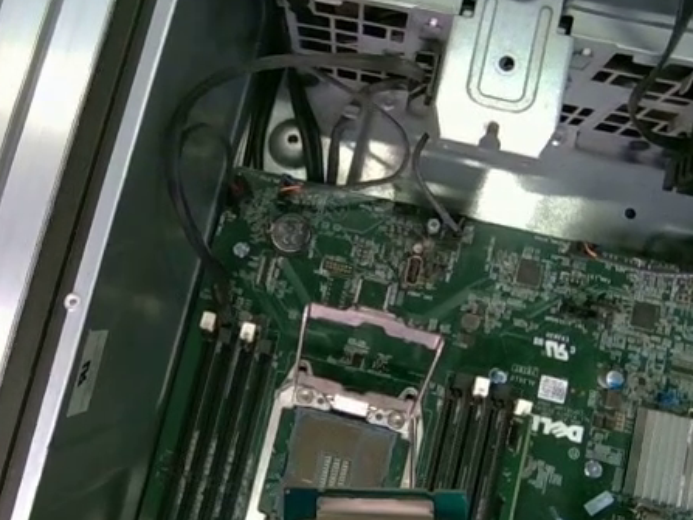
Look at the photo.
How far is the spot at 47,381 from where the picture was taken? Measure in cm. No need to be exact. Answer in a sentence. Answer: The camera is 17 cm from the spot at 47,381.
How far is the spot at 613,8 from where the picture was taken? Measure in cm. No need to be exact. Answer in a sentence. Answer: The camera is 25 cm from the spot at 613,8.
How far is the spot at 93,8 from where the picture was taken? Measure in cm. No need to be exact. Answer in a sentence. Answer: The camera is 37 cm from the spot at 93,8.
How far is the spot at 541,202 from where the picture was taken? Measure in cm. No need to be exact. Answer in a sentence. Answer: The camera is 34 cm from the spot at 541,202.
